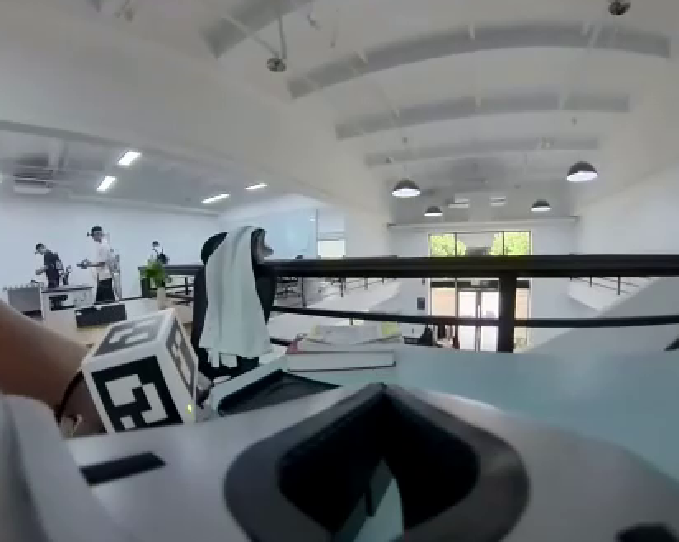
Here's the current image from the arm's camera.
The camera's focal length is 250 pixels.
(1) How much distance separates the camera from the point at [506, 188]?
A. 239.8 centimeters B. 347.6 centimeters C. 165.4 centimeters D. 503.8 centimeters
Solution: D.
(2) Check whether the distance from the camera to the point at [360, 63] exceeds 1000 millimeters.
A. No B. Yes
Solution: B.
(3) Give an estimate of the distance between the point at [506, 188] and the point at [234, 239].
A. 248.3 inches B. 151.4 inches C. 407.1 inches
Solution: A.
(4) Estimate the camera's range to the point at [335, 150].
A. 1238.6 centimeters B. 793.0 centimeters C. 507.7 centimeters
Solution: C.
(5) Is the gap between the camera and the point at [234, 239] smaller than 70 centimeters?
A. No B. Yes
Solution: A.
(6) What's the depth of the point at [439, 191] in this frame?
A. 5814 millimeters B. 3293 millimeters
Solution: A.
